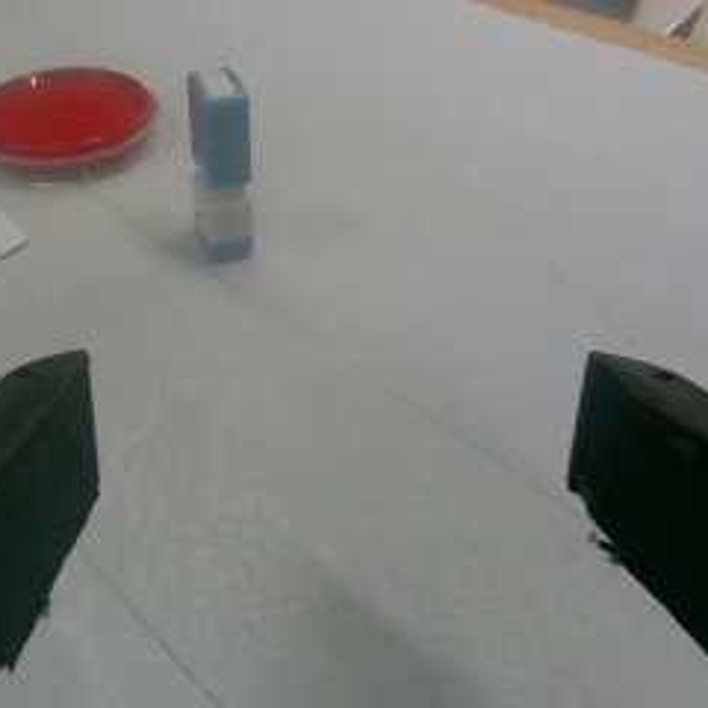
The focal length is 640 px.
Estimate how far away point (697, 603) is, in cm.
7.2
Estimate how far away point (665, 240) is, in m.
0.242
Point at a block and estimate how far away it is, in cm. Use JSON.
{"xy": [222, 163], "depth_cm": 19.9}
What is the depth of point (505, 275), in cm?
22.6
